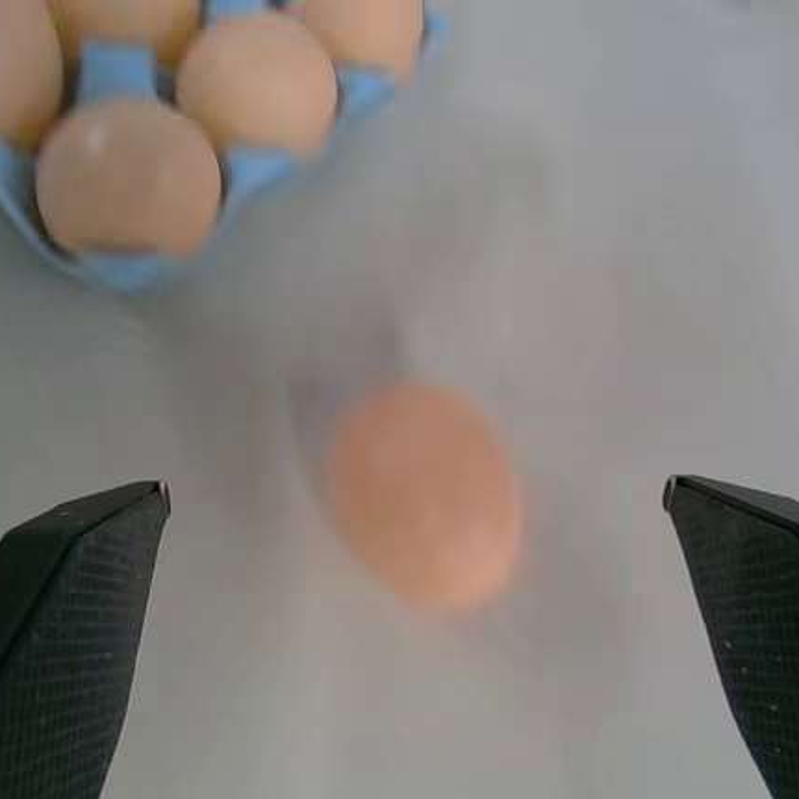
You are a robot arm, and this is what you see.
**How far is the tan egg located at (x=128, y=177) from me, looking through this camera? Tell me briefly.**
That's 16.6 cm.

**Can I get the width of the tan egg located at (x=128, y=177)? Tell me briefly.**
Looks like 4.1 cm.

